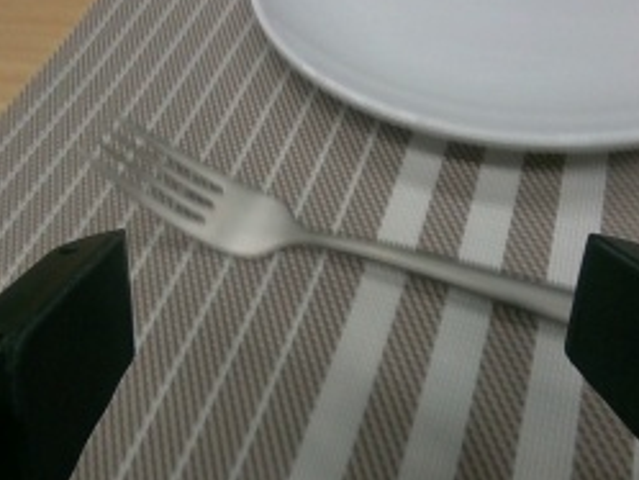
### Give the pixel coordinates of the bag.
The camera can't see the bag from here.

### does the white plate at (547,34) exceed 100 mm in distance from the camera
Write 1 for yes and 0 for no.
1

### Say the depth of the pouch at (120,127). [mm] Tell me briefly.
The camera can't see the pouch from here.

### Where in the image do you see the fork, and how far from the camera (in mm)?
(265,224), 165 mm

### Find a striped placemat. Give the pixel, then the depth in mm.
(470,442), 130 mm

